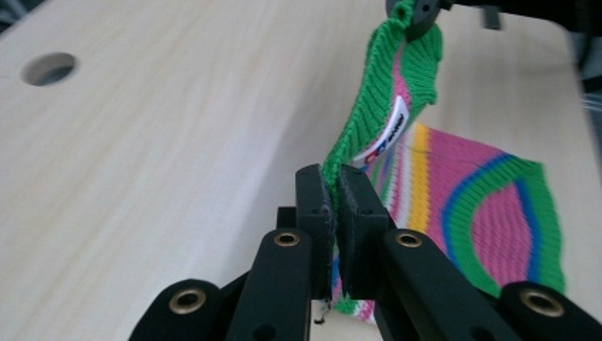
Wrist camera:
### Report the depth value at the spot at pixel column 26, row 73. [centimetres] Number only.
31

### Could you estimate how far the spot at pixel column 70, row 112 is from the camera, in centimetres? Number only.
28

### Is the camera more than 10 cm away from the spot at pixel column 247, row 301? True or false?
False

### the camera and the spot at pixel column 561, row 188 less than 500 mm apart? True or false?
True

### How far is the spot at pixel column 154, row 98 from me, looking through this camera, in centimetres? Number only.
29

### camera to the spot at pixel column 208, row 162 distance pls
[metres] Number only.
0.25

